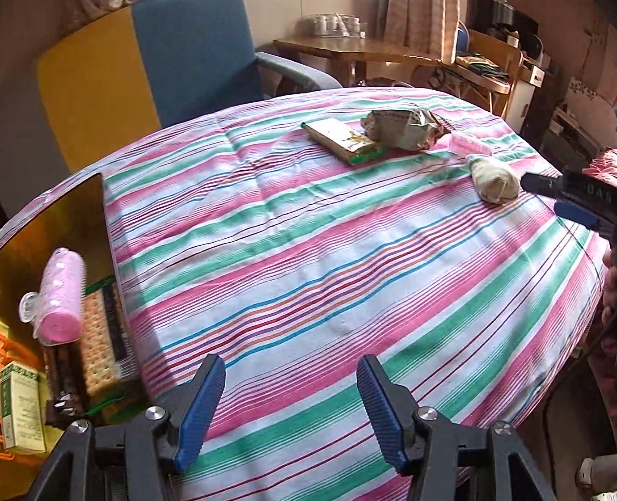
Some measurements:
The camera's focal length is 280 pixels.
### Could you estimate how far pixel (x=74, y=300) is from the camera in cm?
12.8 cm

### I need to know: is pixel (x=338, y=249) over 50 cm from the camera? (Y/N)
N

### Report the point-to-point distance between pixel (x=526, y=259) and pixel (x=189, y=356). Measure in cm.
30.9 cm

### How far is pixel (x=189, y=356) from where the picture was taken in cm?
15.8 cm

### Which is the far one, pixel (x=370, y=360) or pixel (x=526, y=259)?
Pixel (x=526, y=259)

